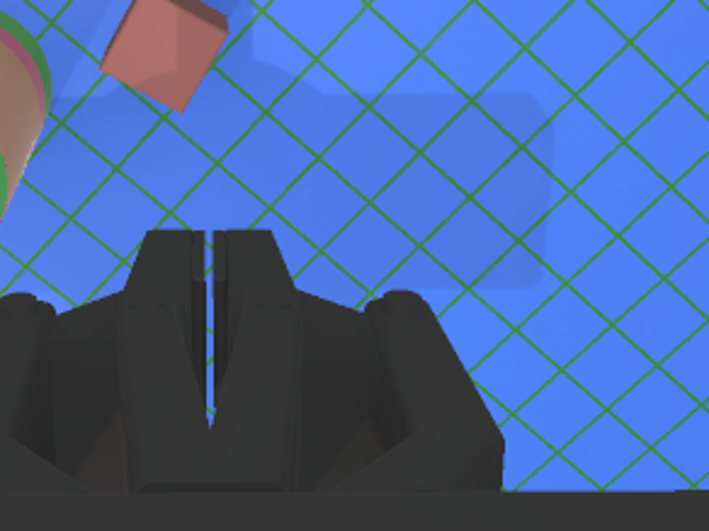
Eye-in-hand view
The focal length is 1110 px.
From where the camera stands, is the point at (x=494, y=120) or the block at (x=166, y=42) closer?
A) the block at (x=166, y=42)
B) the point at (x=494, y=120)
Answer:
A
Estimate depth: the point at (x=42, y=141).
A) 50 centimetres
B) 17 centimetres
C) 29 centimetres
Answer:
C
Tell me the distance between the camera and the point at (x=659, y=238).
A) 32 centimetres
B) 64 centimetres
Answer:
A
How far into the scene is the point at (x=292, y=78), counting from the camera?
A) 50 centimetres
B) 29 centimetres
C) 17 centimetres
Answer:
B
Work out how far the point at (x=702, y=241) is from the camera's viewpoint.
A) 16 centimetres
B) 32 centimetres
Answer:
B
